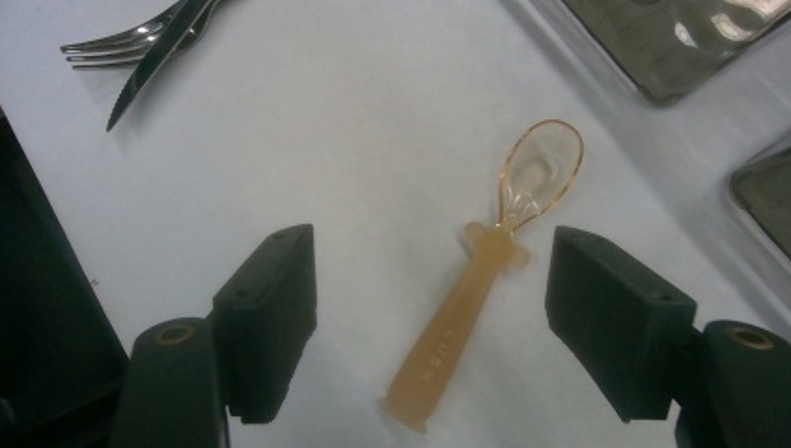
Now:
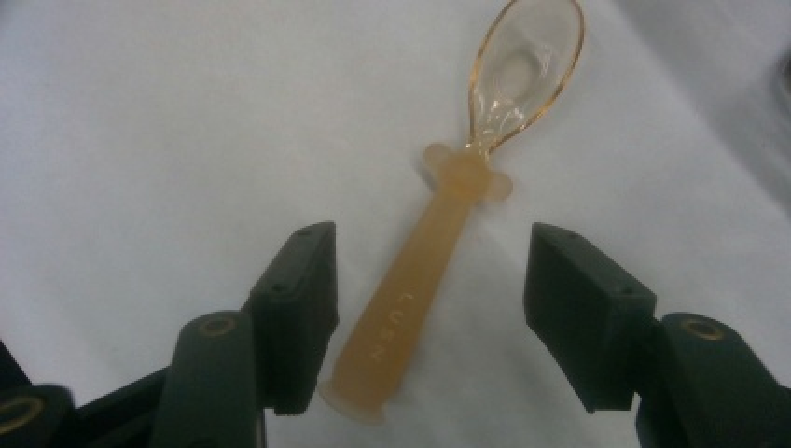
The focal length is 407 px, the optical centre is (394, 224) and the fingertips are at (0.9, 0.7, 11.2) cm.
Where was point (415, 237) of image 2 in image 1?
[456, 290]
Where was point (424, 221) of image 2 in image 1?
[463, 279]
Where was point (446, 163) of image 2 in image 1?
[482, 236]
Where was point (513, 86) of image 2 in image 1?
[532, 184]
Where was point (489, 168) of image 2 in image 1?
[513, 242]
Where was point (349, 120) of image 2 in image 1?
[409, 200]
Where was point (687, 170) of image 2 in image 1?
[661, 253]
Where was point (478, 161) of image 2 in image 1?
[505, 236]
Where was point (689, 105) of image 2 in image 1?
[661, 205]
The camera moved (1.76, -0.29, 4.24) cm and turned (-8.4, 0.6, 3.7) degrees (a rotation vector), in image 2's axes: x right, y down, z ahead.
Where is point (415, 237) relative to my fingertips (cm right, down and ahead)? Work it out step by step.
Same point in image 1: (456, 290)
Lens distortion: small
Corrected for the turn = (456, 290) rotated by (8.4, -0.6, -3.7) degrees = (453, 226)
Disparity in x = 453 - 415 = 38 px
Pixels from centre = 453 - 394 = 59 px
Depth = (focal length · move right - pixels from centre · move ahead) / disparity = (407 · 1.76 - 59 · 4.24) / 38 = (716.32 - 250.16) / 38 = 466.16 / 38 = 12.3 cm
Right of the camera = (x - centre x) · depth / focal length = (415 - 394) · 12.3 / 407 = 0.6 cm
Down from the camera = (y - centre y) · depth / focal length = (237 - 224) · 12.3 / 407 = 0.4 cm
From the fingertips = (right, down, depth) - fingertips = (0.6, 0.4, 12.3) - (0.9, 0.7, 11.2) = (-0.3, -0.3, 1.1) cm
Between the fingers? maybe
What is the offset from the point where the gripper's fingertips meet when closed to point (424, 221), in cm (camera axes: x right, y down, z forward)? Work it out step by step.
Same point in image 1: (463, 279)
Lens distortion: small
Corrected for the turn = (463, 279) rotated by (8.4, -0.6, -3.7) degrees = (460, 215)
Disparity in x = 460 - 424 = 36 px
Pixels from centre = 460 - 394 = 66 px
Depth = (focal length · move right - pixels from centre · move ahead) / disparity = (407 · 1.76 - 66 · 4.24) / 36 = (716.32 - 279.84) / 36 = 436.48 / 36 = 12.1 cm
Right of the camera = (x - centre x) · depth / focal length = (424 - 394) · 12.1 / 407 = 0.9 cm
Down from the camera = (y - centre y) · depth / focal length = (221 - 224) · 12.1 / 407 = -0.1 cm
From the fingertips = (right, down, depth) - fingertips = (0.9, -0.1, 12.1) - (0.9, 0.7, 11.2) = (0.0, -0.8, 0.9) cm
Between the fingers? maybe
